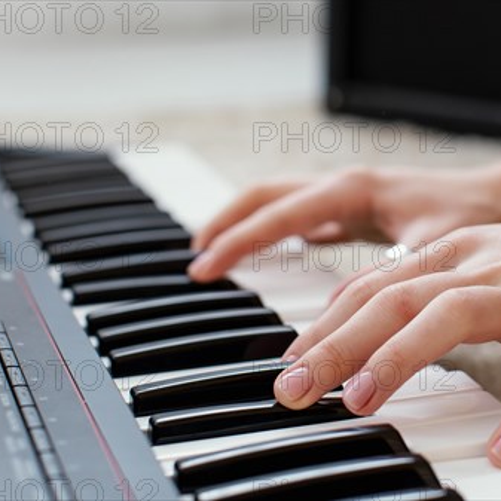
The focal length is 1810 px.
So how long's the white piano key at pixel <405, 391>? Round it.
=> That's around 14 cm.
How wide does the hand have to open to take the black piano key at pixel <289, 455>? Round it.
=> Approximately 1 cm.
